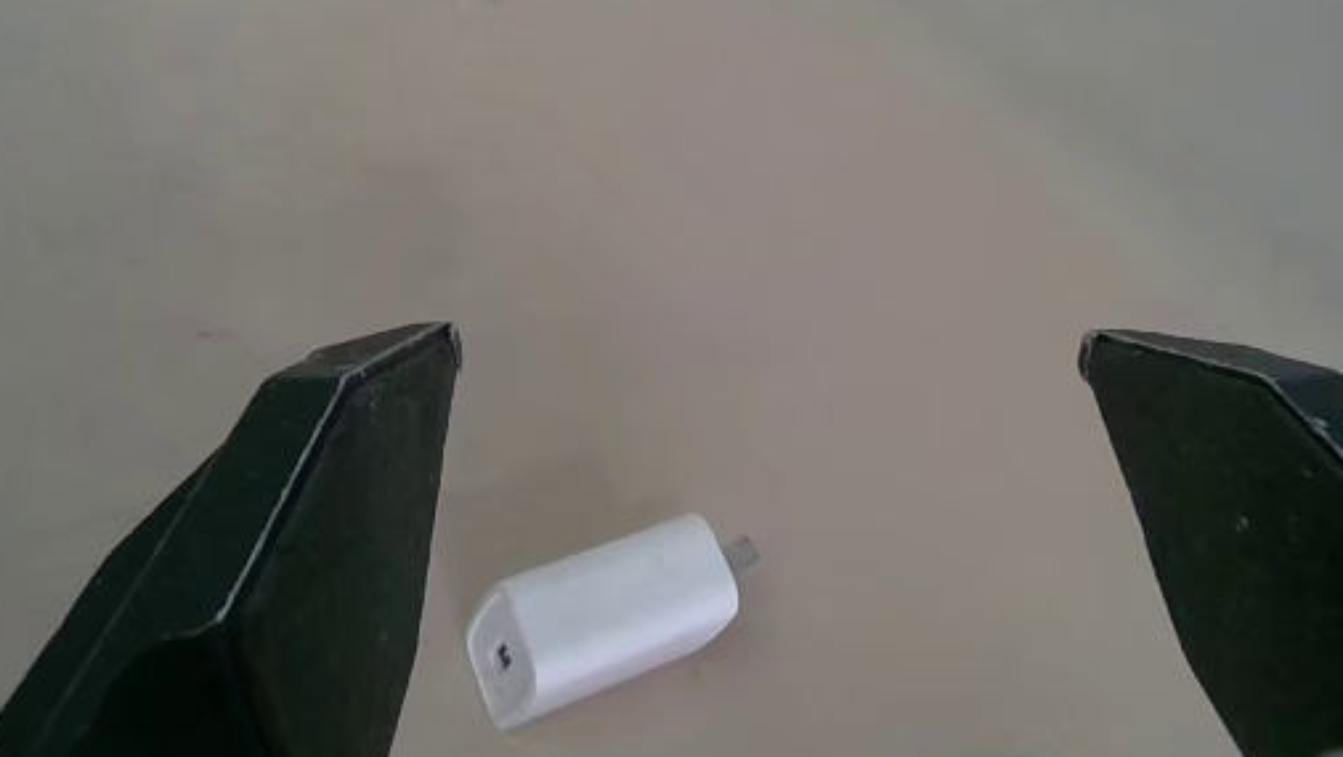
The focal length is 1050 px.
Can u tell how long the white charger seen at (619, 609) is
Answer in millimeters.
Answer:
69 millimeters
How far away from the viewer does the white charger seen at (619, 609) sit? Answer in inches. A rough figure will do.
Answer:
8 inches
